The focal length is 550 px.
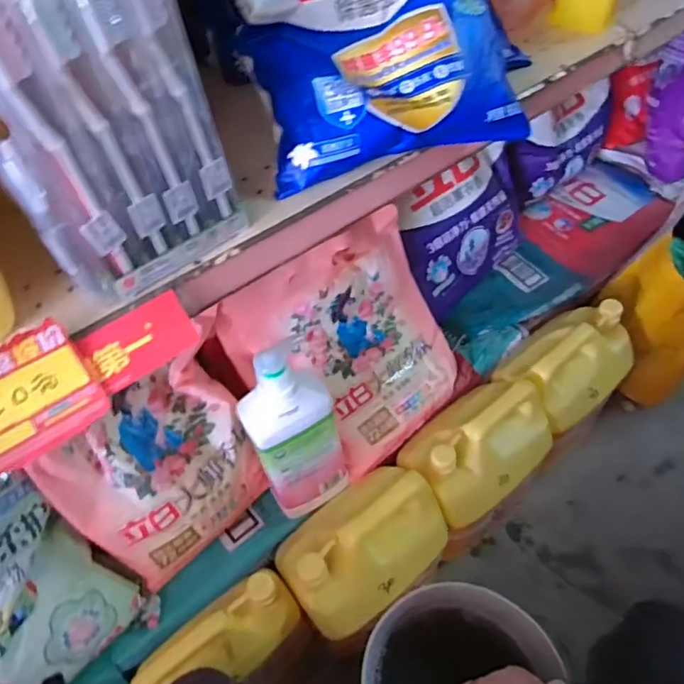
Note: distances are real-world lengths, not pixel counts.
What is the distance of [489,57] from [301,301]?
0.336 m

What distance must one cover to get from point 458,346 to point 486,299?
0.337 feet

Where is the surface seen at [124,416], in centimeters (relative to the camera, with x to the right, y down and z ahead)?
(-23.3, 8.0, 58.9)

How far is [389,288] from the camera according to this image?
0.766 m

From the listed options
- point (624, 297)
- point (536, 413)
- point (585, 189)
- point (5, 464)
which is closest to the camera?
point (5, 464)

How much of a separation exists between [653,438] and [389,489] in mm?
559

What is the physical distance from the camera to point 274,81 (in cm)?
46.9

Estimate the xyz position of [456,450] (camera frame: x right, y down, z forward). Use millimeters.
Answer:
(136, 130, 654)

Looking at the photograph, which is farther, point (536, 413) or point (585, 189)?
point (585, 189)

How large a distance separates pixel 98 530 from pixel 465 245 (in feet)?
2.061

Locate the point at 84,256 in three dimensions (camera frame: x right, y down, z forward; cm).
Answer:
(-17.3, -5.8, 37.0)

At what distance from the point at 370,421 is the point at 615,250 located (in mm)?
516

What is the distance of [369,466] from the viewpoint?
71.5 centimetres

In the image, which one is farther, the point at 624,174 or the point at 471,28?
the point at 624,174

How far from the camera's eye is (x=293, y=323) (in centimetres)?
69.6

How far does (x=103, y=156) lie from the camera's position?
0.343 m

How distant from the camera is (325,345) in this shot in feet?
2.358

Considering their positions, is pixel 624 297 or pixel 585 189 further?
pixel 585 189

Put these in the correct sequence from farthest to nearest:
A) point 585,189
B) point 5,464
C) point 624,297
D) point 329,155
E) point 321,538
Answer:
point 585,189, point 624,297, point 321,538, point 329,155, point 5,464

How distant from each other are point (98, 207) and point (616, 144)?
3.556 ft

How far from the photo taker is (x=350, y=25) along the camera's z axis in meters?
0.470

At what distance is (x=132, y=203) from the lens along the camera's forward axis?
370 mm

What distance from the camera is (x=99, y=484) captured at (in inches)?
22.57
